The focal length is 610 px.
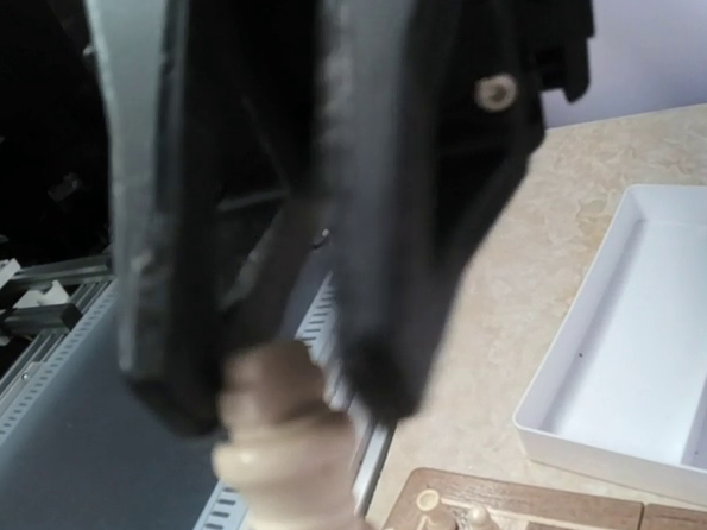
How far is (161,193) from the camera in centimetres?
6.5

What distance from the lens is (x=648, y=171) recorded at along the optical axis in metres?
0.567

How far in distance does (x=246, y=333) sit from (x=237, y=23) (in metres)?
0.050

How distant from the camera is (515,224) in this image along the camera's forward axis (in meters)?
0.586

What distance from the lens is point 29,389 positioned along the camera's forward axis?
0.692m

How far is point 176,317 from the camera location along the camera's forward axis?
0.063 metres

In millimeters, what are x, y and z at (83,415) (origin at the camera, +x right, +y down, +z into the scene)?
(-286, 159, 601)

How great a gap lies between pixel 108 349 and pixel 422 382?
2.324ft

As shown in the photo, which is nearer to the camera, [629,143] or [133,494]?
[133,494]

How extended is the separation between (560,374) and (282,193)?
1.125ft

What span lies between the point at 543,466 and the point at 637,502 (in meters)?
0.077

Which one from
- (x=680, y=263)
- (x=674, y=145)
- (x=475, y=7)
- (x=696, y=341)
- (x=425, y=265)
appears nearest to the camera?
(x=425, y=265)

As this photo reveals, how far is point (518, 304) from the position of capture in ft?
1.618

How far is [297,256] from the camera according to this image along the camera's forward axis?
4.47 inches

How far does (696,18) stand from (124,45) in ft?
2.371

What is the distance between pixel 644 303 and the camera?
0.434m

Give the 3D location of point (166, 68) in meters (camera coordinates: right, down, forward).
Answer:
(-0.023, -0.024, 0.072)

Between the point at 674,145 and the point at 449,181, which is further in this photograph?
the point at 674,145

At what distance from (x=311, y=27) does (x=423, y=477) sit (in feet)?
1.047

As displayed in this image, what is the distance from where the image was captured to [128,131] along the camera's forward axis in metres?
0.068

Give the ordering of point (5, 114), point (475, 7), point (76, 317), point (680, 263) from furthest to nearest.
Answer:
point (5, 114) → point (76, 317) → point (680, 263) → point (475, 7)

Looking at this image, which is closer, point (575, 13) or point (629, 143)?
point (575, 13)

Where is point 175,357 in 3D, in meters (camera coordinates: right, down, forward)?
(-0.019, 0.010, 0.062)
